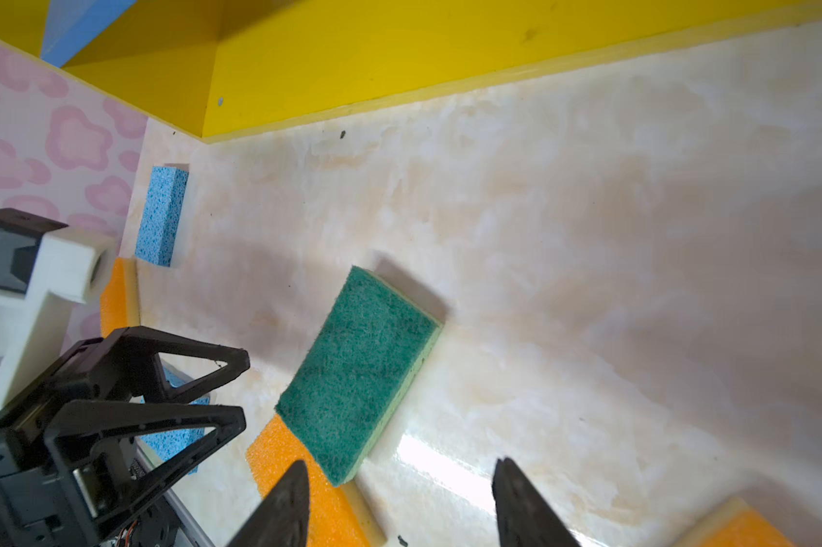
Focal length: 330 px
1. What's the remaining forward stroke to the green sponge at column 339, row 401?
About 98 millimeters
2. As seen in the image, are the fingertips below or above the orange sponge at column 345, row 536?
Above
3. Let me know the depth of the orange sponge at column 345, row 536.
About 213 millimeters
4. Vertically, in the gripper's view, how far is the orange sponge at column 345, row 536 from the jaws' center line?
Down 141 millimeters
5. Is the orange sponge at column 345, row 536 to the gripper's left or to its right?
Left
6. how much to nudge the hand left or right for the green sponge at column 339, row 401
Left 37 millimeters
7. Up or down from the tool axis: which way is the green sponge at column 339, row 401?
Down
